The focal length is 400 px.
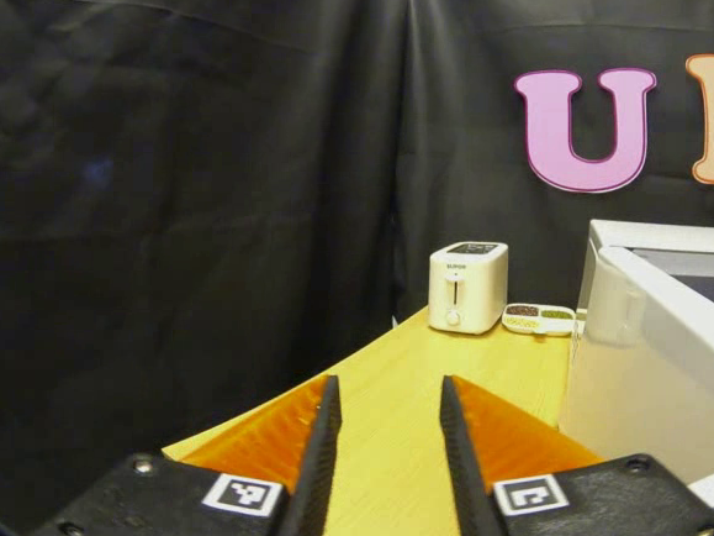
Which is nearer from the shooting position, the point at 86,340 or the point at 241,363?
the point at 86,340

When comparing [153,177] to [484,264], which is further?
[484,264]

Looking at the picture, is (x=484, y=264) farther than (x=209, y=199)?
Yes

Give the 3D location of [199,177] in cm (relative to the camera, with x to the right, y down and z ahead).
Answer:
(-24.2, -14.7, 55.0)

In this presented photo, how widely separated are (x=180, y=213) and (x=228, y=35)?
341mm

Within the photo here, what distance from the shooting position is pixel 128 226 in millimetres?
481

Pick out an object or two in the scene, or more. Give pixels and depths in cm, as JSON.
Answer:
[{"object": "white toaster", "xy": [467, 285], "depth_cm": 68.4}, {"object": "small divided dish", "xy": [538, 319], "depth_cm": 72.4}]

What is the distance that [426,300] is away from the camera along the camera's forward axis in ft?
3.233

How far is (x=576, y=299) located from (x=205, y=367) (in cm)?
75.5

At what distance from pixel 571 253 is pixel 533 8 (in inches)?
26.01

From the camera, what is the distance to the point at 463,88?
2.698ft

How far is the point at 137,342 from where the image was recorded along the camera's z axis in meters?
0.512

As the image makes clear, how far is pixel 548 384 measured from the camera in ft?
1.648

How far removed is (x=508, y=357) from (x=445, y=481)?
0.329 m

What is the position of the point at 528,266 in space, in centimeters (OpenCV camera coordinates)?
(38.5, 0.5, 83.3)

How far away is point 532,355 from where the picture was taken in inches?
23.86

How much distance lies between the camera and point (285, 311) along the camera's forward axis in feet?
2.357

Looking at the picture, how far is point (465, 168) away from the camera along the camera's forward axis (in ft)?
2.850
